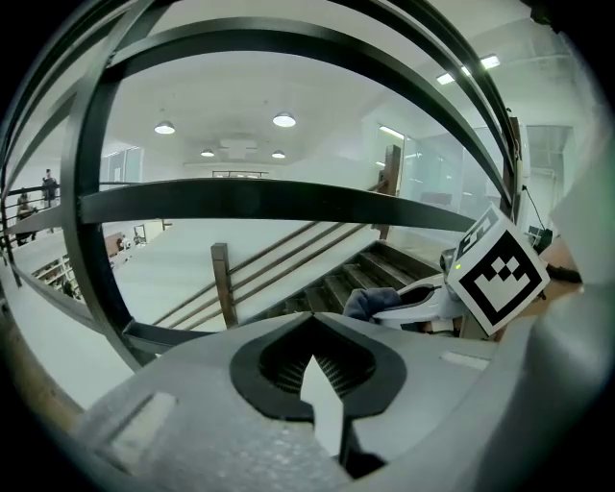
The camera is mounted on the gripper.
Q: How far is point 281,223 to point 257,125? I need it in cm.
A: I get 500.2 cm.
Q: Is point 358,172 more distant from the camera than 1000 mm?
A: yep
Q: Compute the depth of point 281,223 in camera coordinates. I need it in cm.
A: Close to 155.0 cm.
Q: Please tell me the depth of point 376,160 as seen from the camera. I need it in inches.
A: Looks like 101.1 in.
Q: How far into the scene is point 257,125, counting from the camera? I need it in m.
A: Close to 4.186 m.
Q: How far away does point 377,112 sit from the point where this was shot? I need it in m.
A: Close to 2.279 m.
